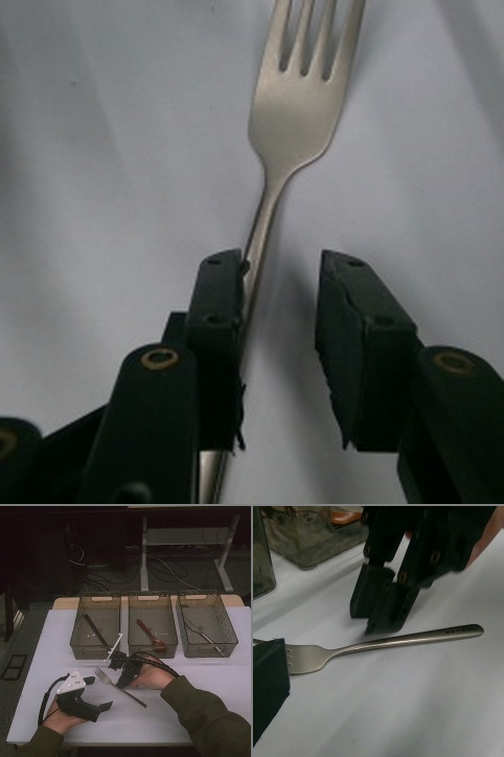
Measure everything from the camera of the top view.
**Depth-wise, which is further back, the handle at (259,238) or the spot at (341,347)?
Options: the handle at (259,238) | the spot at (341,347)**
the handle at (259,238)

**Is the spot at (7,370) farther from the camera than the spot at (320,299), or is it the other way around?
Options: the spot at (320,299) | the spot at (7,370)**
the spot at (7,370)

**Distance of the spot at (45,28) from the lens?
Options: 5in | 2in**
5in

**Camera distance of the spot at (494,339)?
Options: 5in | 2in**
5in

